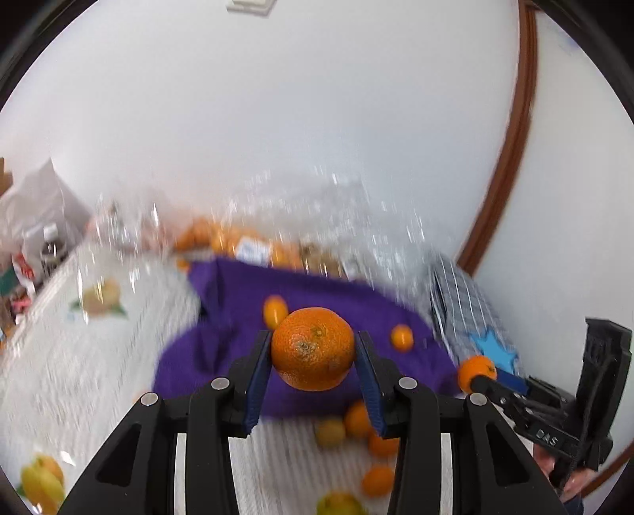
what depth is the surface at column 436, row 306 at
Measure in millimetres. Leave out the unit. 440
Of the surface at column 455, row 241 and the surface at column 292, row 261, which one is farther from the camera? surface at column 455, row 241
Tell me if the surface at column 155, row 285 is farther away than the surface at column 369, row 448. yes
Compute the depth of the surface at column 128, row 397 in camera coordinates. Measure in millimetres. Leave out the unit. 147
